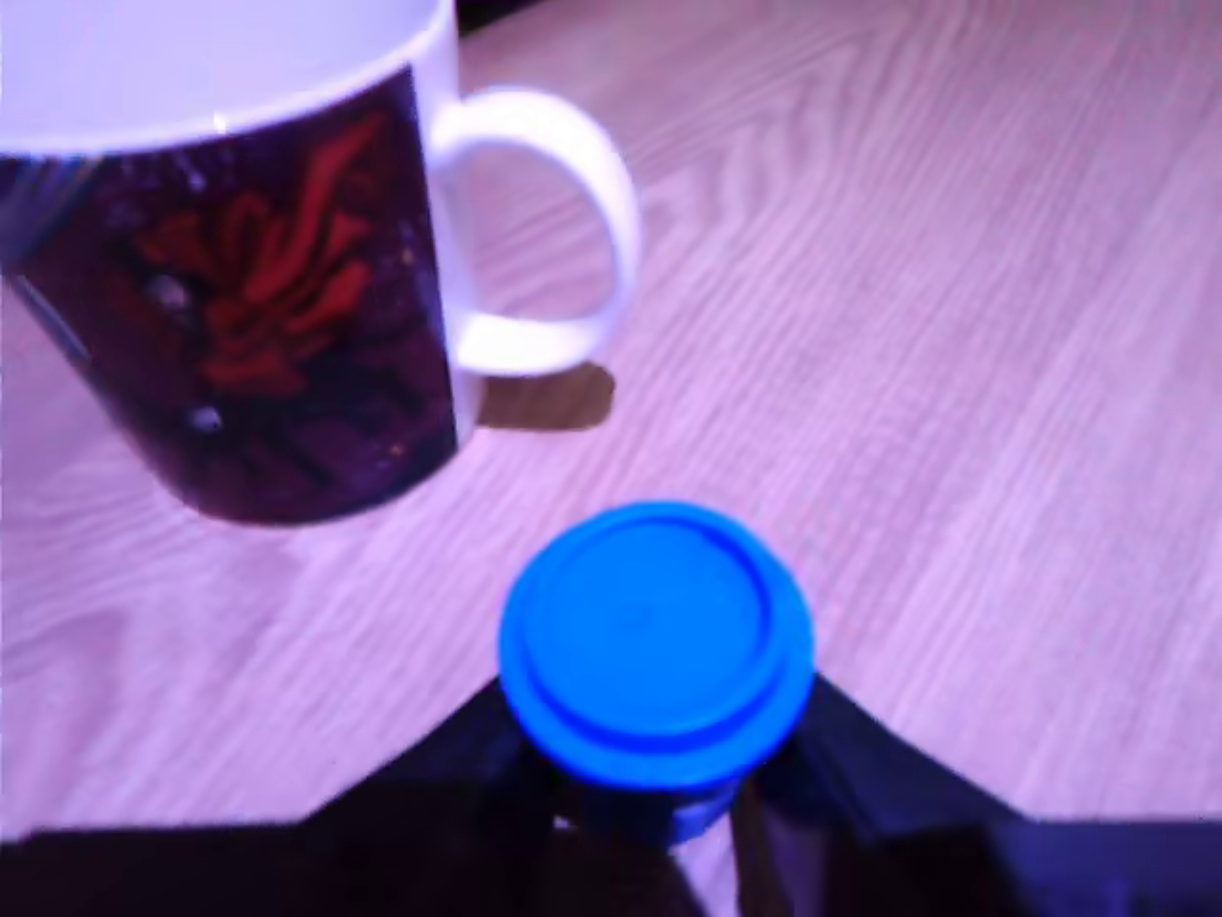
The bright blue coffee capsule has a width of 3.2 centimeters.
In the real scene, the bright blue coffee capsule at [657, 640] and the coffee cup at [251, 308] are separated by 7.9 centimeters, point to point.
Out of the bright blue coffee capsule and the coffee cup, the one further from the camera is the coffee cup.
